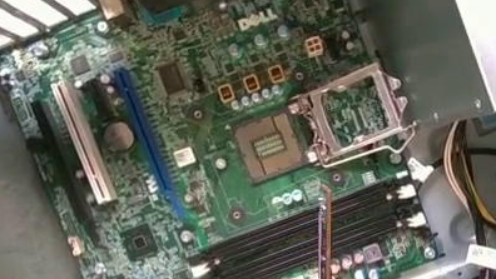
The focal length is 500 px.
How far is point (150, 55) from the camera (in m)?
0.340
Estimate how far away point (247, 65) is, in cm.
34.1
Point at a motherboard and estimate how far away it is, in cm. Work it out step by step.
Position in the image: (189, 130)
Edges: (61, 223), (399, 104)
Size in the image = sqrt((399 - 61)^2 + (223 - 104)^2) = 358 px
Actual size ≈ 24.7 cm
Distance from the camera = focal length * actual size / size in the image = 500 * 24.7 / 358 = 34.5 cm
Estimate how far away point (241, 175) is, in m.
0.347
